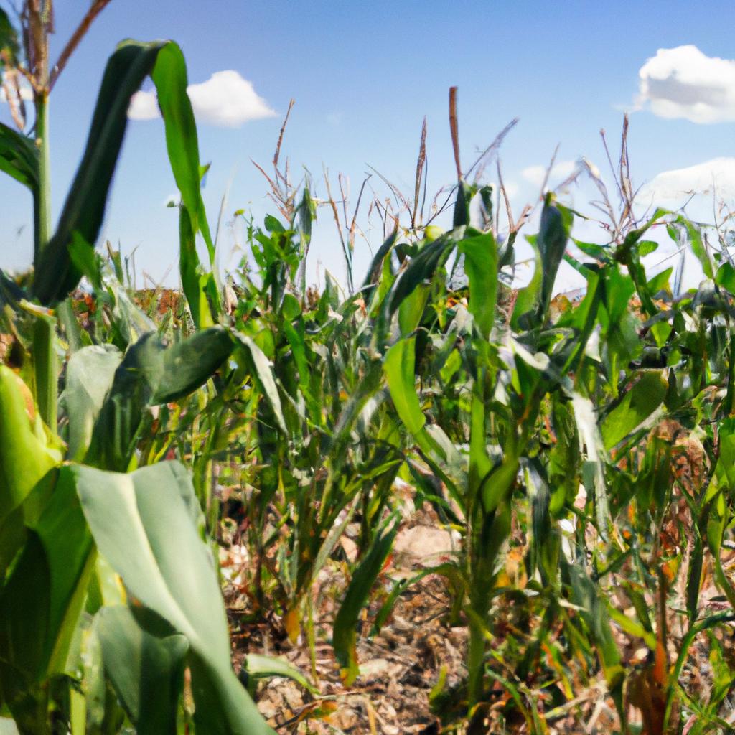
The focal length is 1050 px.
Depth estimate for the thin stalk located at (41, 239), please. Report lengths in metres.
=> ~1.50 m.
In this picture, how far from the camera is the broad leaf located at (95, 169), in metres?
=> ~1.46 m.
What distance separates the thin stalk located at (41, 239) from the broad leaf located at (95, 169), in metres?
=> ~0.13 m.
